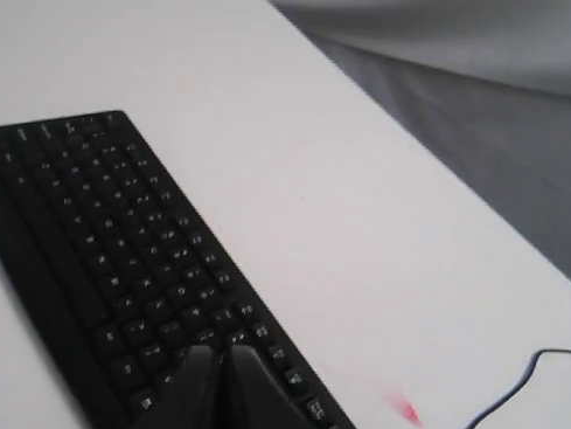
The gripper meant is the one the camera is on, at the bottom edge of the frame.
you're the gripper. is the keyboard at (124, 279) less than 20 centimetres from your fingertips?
No
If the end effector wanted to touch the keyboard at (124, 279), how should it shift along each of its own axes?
5.8 centimetres left, then 7.6 centimetres down, then 25.5 centimetres forward
